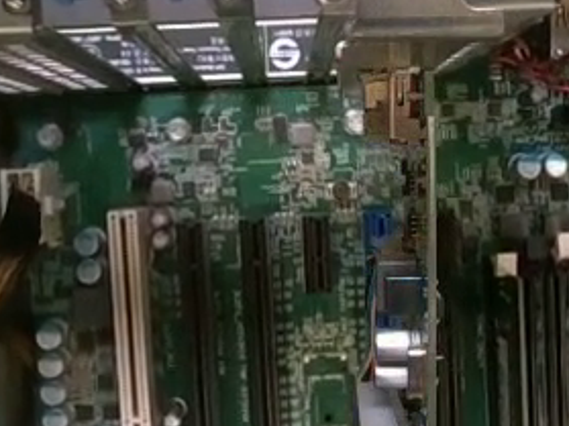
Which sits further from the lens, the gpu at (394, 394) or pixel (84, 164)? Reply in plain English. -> Of pixel (84, 164) and the gpu at (394, 394), the more remote from the camera is pixel (84, 164).
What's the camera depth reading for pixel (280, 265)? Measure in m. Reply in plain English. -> The estimated depth of pixel (280, 265) from the camera is 0.268 meters.
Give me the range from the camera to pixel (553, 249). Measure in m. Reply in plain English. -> The image puts pixel (553, 249) at a depth of 0.255 meters.
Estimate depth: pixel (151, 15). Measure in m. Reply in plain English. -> The range from the camera to pixel (151, 15) is 0.160 meters.
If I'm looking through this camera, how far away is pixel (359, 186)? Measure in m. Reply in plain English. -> Pixel (359, 186) lies at roughly 0.267 meters from the camera.
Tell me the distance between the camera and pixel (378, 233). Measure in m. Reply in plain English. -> From the lens, pixel (378, 233) is about 0.265 meters away.
